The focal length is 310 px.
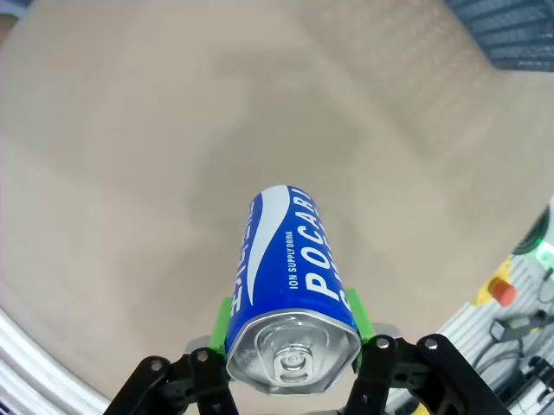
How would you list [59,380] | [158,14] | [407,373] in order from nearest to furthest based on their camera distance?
[407,373], [158,14], [59,380]

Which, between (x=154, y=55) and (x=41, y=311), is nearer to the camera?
(x=154, y=55)

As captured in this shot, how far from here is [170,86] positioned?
0.762ft

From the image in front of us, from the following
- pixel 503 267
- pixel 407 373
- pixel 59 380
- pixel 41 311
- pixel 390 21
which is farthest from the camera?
pixel 503 267

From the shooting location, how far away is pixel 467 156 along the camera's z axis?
0.906ft

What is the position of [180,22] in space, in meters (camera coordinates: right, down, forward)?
(-0.086, -0.170, 0.216)

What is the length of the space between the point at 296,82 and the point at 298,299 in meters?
0.20

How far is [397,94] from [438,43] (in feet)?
0.24

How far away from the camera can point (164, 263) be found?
0.908ft

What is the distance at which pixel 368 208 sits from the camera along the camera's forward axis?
0.28 metres

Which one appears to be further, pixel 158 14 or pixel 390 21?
pixel 390 21

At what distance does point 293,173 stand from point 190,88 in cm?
11.3

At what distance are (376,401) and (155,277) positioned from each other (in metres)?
0.25

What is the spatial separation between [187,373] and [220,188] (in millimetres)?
182

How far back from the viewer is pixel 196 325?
0.30 meters

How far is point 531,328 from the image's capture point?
519 mm

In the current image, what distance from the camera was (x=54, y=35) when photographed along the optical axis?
199 mm

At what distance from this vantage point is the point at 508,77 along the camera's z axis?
255 mm

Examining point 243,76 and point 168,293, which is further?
point 168,293

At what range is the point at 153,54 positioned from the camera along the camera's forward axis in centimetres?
22.2

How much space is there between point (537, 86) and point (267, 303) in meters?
0.40

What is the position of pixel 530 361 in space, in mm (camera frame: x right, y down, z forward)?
(670, 377, 597)

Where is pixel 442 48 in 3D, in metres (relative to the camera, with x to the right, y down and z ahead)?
(0.154, -0.169, 0.242)
